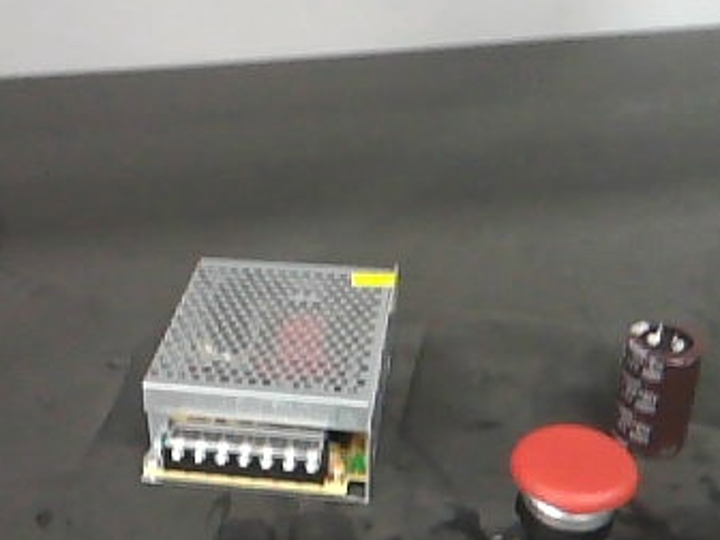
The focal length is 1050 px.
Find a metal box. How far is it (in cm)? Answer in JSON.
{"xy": [266, 376], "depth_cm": 44.2}
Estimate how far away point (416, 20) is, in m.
0.884
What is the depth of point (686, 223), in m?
0.619
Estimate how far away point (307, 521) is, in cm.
11.5
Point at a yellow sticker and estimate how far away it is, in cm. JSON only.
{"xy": [365, 279], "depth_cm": 50.5}
